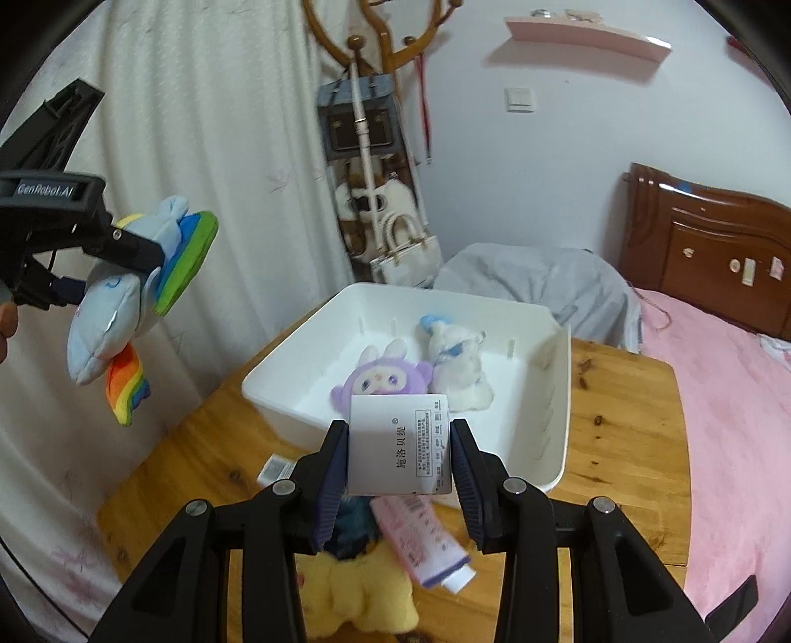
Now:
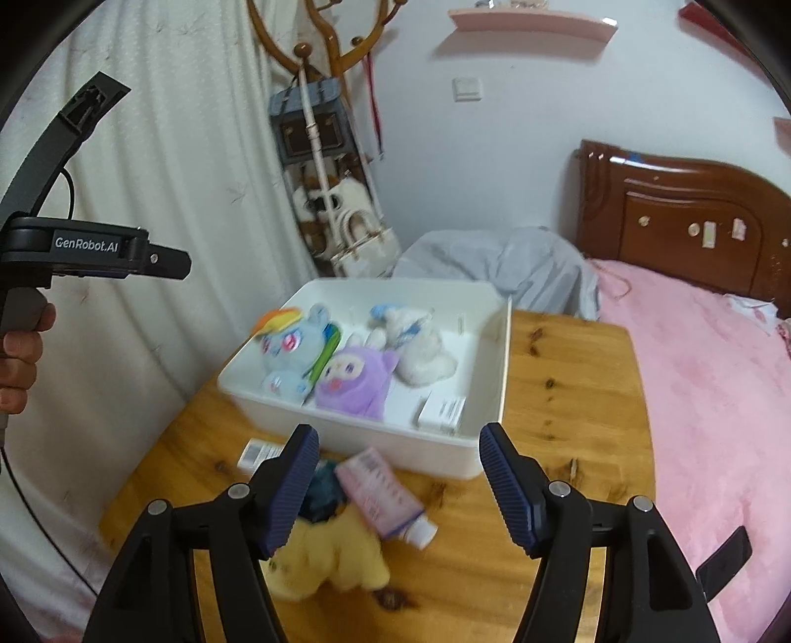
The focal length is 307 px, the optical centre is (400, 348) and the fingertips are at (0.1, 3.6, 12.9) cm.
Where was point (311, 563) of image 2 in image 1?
[336, 604]
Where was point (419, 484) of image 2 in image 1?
[454, 522]
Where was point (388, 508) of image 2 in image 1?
[430, 554]
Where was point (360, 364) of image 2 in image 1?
[404, 377]
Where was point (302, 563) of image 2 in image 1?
[325, 604]
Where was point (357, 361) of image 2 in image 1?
[400, 374]
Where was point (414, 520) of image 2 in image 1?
[455, 568]
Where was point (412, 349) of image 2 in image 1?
[446, 370]
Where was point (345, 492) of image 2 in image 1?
[380, 529]
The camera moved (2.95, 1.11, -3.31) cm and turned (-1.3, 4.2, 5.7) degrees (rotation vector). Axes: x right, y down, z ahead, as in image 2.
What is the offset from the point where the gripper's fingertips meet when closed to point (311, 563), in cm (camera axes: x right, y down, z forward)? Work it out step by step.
Match in image 1: (336, 604)
Lens distortion: too large to triangulate
Depth by eye ~ 18.2 cm
Right of the camera ~ -6.7 cm
Down from the camera ~ 16.1 cm
From the fingertips = (right, down, depth) - fingertips = (-6.7, 16.1, 18.2) - (0.1, 3.6, 12.9) = (-6.8, 12.5, 5.3) cm
Would the fingertips close on that exact spot? no
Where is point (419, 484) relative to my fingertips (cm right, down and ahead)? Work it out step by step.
Match in image 1: (454, 522)
Lens distortion: too large to triangulate
Depth by eye ~ 28.0 cm
Right of the camera ~ 1.9 cm
Down from the camera ~ 13.4 cm
From the fingertips = (right, down, depth) - fingertips = (1.9, 13.4, 28.0) - (0.1, 3.6, 12.9) = (1.8, 9.8, 15.1) cm
Would the fingertips close on that exact spot? no
